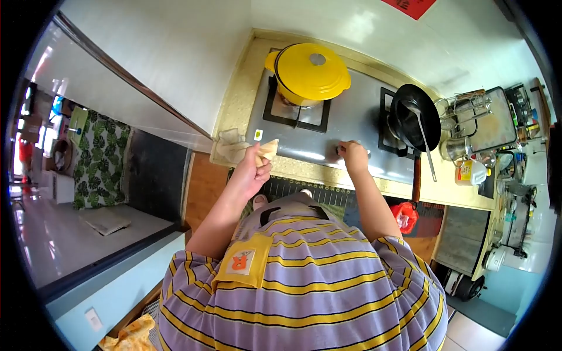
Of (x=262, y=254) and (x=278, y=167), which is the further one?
(x=278, y=167)

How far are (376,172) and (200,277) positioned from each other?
663 mm

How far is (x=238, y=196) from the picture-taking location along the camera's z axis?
37.2 cm

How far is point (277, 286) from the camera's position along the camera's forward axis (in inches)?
7.87

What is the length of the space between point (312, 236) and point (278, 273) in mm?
107

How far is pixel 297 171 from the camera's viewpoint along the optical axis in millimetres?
619

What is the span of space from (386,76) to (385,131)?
0.886ft

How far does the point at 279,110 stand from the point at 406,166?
1.884 ft

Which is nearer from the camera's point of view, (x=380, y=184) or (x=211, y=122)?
(x=211, y=122)

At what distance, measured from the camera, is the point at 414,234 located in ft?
5.30

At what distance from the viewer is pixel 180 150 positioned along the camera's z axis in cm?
138.8

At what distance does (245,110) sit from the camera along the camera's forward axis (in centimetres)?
61.5

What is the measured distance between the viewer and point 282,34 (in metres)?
0.56

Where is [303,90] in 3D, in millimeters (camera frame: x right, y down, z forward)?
(44, -199, 439)

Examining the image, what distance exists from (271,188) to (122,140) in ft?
5.04

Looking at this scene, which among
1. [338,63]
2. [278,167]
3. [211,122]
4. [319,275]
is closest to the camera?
[319,275]

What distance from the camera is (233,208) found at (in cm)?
37.0

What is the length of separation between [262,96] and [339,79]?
11.52 inches

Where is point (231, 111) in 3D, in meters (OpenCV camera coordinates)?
(-0.194, -0.200, 0.603)

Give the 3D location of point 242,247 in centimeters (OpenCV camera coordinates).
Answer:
(-7.2, 13.1, 27.0)

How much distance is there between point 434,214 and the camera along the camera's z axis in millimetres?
1591

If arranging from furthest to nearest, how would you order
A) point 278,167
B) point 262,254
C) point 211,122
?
point 278,167 > point 211,122 > point 262,254

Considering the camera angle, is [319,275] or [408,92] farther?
[408,92]
